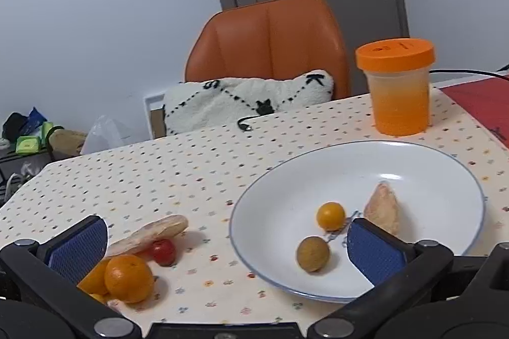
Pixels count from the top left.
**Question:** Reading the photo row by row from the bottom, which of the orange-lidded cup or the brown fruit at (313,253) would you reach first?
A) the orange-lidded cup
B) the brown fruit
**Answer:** B)

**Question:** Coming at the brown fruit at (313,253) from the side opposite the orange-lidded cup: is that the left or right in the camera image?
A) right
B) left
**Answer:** B)

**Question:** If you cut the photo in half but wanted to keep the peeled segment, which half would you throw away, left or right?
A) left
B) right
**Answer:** A)

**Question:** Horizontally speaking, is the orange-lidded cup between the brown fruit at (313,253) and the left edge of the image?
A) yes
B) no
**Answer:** B)

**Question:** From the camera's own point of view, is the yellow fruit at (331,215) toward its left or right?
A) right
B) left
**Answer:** A)

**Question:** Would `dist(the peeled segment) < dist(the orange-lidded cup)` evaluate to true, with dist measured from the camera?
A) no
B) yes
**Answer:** B)

